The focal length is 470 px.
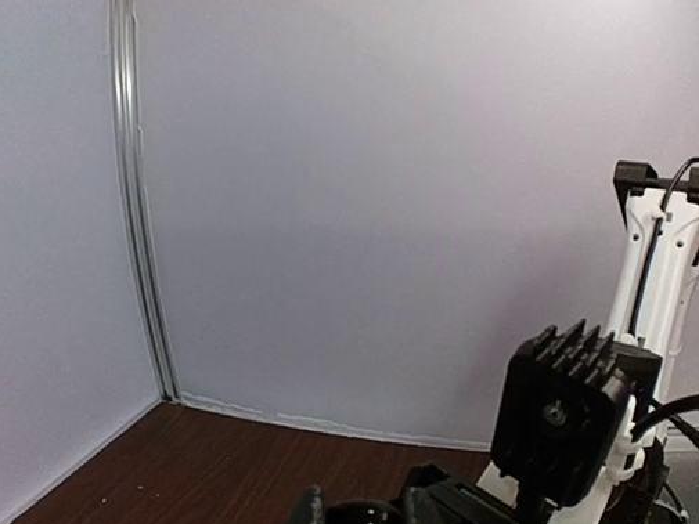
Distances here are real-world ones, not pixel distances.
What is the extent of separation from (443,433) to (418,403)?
69mm

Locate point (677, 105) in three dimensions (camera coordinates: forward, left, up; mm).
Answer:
(481, -427, 206)

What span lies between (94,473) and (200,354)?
30.3 cm

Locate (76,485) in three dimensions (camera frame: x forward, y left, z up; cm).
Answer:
(56.3, 41.2, -33.4)

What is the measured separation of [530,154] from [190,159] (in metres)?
0.531

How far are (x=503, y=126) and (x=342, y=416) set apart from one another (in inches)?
20.62

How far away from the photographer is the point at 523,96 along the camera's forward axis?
0.551 metres

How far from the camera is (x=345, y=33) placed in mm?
605

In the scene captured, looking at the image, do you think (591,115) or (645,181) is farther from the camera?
(591,115)

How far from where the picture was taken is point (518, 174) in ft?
1.896

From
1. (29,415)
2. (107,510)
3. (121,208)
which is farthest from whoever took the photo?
(121,208)

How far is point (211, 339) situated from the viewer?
81.1 centimetres

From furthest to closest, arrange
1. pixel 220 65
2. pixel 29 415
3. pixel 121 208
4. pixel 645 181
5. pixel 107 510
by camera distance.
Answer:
pixel 121 208 > pixel 220 65 > pixel 29 415 > pixel 107 510 > pixel 645 181

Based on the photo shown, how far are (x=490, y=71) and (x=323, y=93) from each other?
0.236 metres

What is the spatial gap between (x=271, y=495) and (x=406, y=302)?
0.334 meters

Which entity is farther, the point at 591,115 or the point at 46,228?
the point at 46,228

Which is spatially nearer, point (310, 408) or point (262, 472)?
point (262, 472)

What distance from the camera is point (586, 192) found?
0.553 m

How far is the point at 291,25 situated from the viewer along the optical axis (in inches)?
24.67

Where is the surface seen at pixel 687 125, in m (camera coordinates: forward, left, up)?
(0.482, -0.441, 0.182)

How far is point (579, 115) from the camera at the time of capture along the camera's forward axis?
1.745ft

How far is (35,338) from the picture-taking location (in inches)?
23.08

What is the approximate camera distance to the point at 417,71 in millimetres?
588
